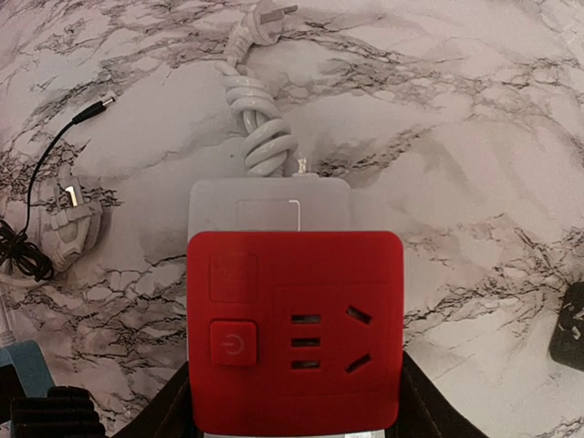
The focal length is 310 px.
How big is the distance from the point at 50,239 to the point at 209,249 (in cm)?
18.0

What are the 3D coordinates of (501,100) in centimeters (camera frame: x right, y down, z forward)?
(15.5, -8.2, 17.7)

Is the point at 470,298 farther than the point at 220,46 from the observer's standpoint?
No

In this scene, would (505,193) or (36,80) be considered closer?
(505,193)

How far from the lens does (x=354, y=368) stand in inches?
3.04

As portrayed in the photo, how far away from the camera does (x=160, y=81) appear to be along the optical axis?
0.637 ft

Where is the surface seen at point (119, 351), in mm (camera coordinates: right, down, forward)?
(-104, 86, 169)

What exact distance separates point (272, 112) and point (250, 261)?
0.346 ft

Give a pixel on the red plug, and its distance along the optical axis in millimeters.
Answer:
[294, 338], 78 millimeters

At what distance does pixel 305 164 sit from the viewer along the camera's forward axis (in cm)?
17.5

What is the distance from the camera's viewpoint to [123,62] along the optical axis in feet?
0.656

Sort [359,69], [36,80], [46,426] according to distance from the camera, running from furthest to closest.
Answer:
[36,80] > [359,69] > [46,426]

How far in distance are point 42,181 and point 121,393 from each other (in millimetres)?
165

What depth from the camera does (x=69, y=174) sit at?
0.189 metres

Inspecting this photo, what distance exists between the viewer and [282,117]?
0.184 metres

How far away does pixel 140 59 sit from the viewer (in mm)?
199

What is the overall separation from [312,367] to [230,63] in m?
0.183

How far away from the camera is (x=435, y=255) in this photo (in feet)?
0.545
